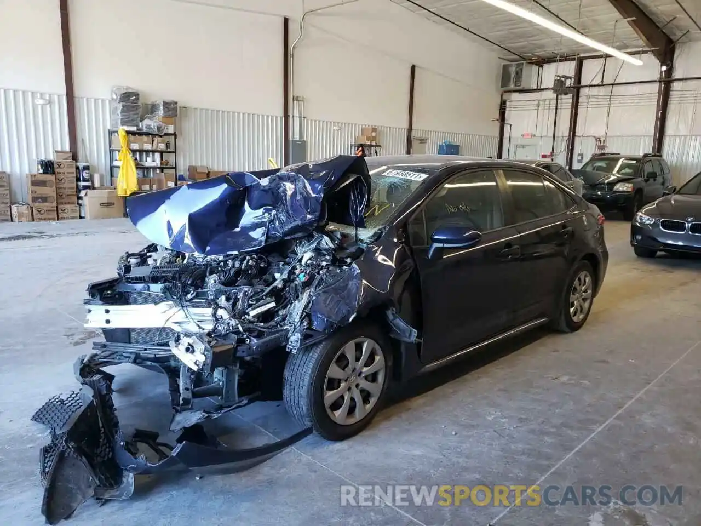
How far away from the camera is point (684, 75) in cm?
1767

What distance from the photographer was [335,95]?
52.3 ft

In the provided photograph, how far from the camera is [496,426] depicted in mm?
3102

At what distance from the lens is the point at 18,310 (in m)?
4.95

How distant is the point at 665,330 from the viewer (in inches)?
194

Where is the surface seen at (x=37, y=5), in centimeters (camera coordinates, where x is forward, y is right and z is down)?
(1076, -617, -508)

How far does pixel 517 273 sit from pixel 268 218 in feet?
5.88

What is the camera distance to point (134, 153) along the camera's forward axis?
12.2 metres

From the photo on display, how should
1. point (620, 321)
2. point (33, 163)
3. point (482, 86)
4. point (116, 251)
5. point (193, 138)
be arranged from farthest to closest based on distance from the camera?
point (482, 86)
point (193, 138)
point (33, 163)
point (116, 251)
point (620, 321)

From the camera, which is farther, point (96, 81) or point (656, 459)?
point (96, 81)

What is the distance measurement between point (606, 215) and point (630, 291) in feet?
28.1

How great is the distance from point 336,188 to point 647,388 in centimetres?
254

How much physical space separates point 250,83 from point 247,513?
520 inches

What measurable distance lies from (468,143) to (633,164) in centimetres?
830

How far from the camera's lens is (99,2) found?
11.5 meters

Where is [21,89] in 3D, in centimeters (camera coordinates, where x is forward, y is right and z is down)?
(1088, -657, -347)

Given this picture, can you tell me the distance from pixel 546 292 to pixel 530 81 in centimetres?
1934

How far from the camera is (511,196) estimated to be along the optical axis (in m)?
3.82

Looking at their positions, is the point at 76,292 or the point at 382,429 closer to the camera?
the point at 382,429

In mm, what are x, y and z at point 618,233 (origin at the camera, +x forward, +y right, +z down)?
(11156, 5478, -599)

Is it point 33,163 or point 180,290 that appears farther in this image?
point 33,163

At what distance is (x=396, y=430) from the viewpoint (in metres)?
3.02

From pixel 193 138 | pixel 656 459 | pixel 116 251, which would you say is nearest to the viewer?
pixel 656 459
